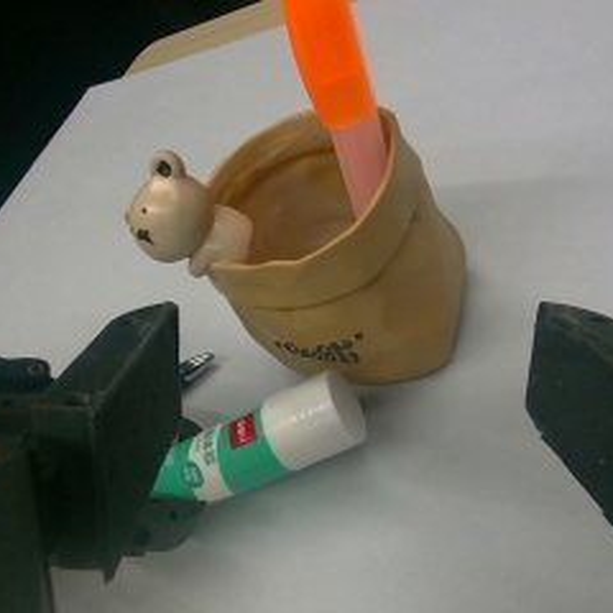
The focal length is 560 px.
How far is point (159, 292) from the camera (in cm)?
31.5
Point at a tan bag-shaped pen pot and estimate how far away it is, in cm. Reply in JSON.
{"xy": [340, 292], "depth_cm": 15.7}
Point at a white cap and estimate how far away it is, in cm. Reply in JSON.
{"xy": [312, 415], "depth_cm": 18.1}
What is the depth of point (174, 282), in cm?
31.2
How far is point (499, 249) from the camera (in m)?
0.211
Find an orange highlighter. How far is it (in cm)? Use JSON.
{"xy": [330, 98], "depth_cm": 14.1}
